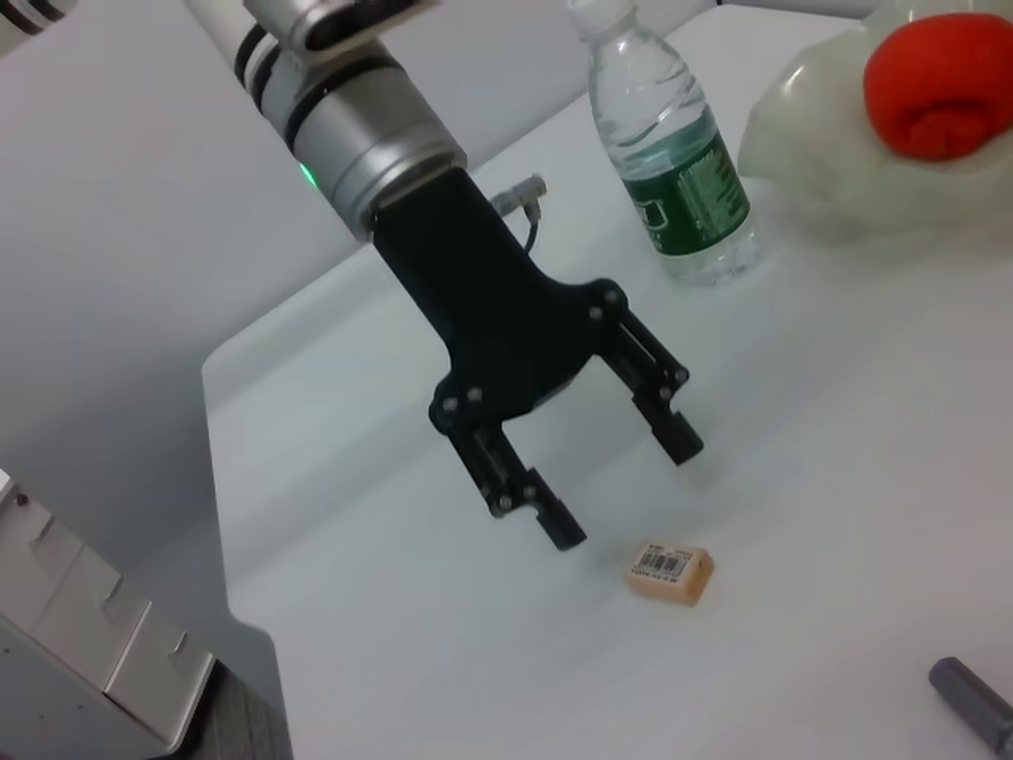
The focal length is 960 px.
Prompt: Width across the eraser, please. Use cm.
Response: 2.3

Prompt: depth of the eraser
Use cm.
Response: 40.0

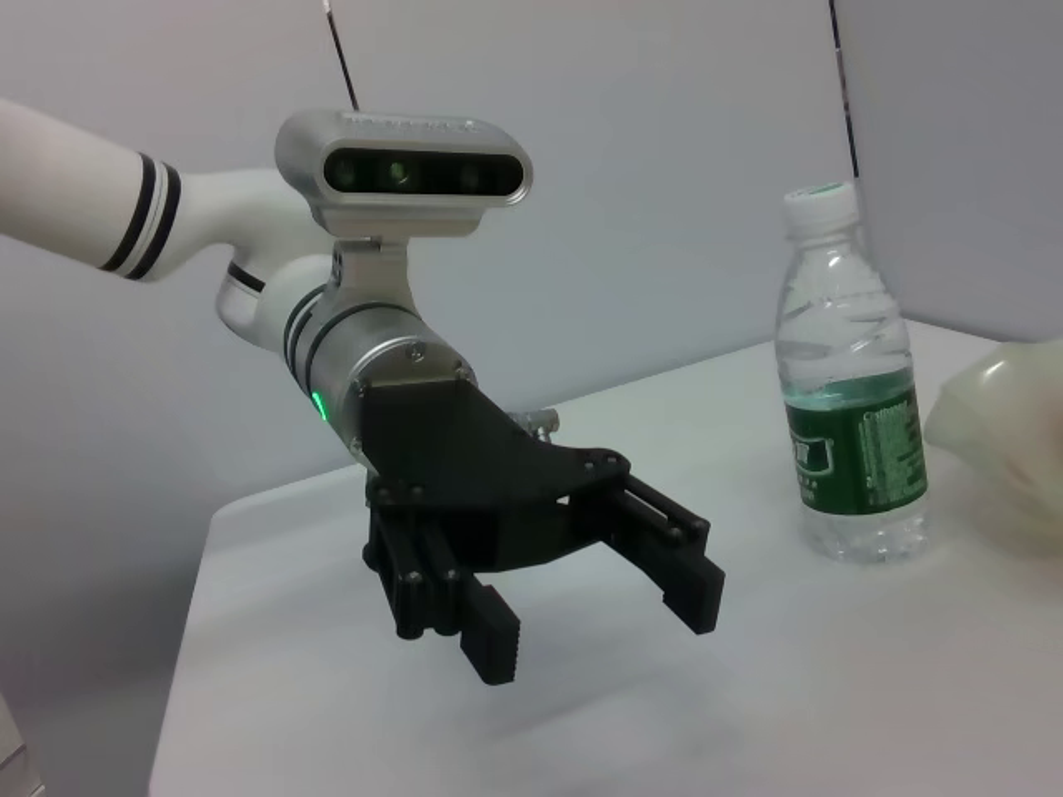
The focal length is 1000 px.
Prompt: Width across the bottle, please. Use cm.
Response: 5.9

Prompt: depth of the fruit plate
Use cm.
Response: 52.6

